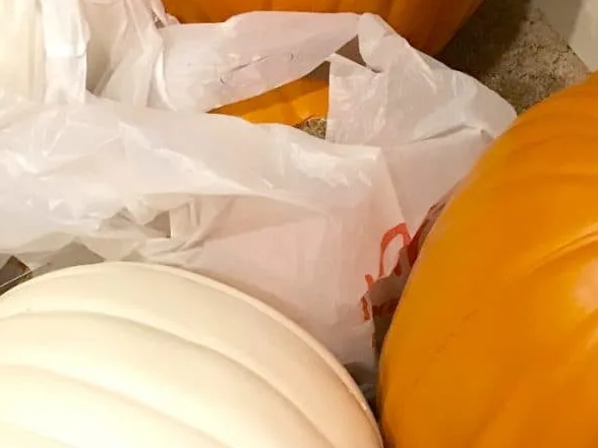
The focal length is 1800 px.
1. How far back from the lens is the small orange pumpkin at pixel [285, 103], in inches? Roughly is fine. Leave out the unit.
44
